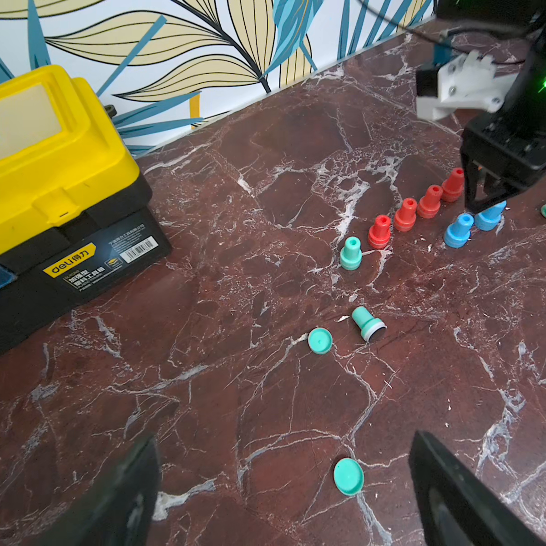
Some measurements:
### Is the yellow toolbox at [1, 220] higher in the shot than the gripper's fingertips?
Yes.

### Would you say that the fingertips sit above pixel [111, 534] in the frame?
Yes.

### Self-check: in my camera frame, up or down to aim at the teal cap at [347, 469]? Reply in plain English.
Down, toward the teal cap at [347, 469].

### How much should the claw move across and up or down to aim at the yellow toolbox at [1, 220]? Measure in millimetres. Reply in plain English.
Move 238 mm to the left and 8 mm up to align with the yellow toolbox.

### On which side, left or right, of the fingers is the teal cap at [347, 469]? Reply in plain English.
Going by the photo, right.

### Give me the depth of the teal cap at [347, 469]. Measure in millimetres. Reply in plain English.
The teal cap at [347, 469] sits about 282 mm away.

